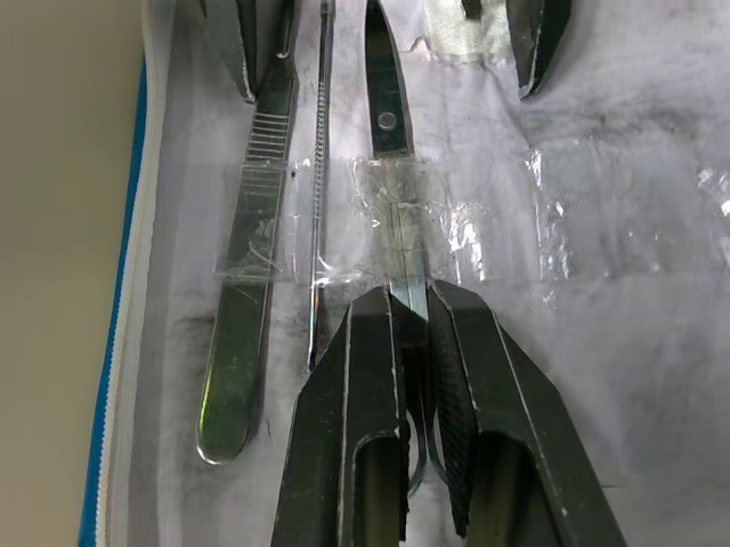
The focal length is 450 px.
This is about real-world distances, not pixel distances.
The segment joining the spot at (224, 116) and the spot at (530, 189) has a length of 3.2 inches.
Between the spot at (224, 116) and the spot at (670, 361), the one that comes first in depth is the spot at (670, 361).
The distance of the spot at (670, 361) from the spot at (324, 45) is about 4.6 inches.
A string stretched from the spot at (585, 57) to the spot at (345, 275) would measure 3.4 inches.
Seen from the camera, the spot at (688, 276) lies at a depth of 3.9 inches.
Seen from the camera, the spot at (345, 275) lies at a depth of 4.1 inches.
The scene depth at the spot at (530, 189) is 4.3 inches.
